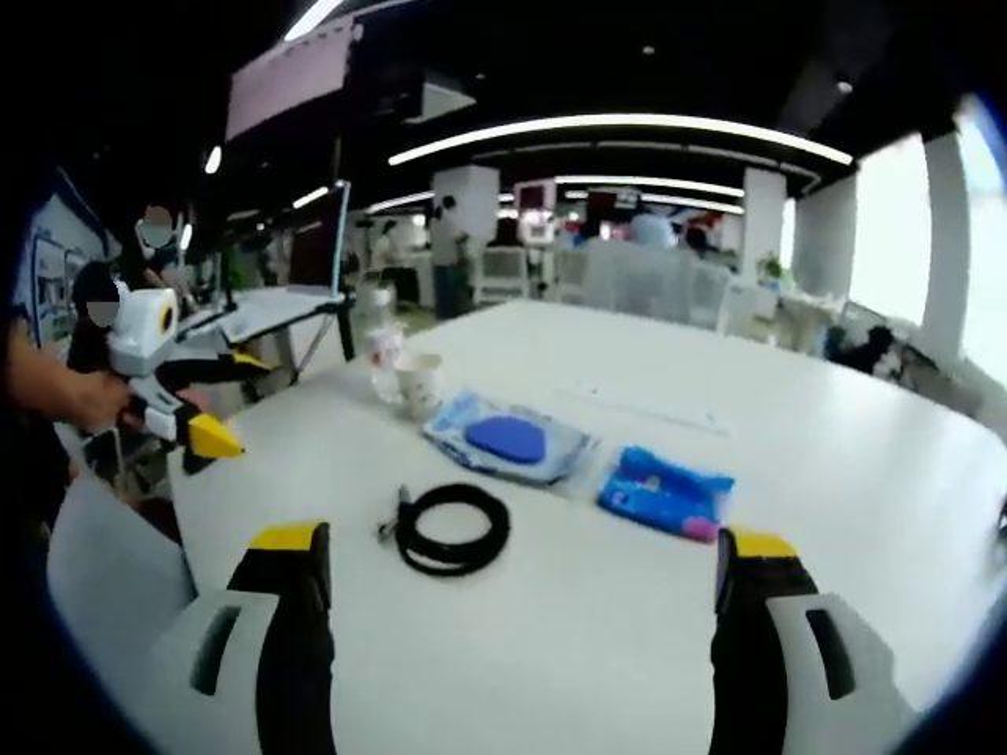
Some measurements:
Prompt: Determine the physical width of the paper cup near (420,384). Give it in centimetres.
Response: about 6.1 centimetres

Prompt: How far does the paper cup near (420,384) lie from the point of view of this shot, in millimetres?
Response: about 440 millimetres

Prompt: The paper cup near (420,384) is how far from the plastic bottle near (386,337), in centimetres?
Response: about 10.2 centimetres

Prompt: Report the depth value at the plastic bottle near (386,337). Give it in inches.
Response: about 18.6 inches

